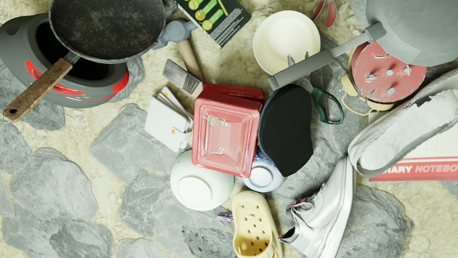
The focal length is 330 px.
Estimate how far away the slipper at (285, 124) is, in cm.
60.8
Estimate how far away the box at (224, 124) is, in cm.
64.3
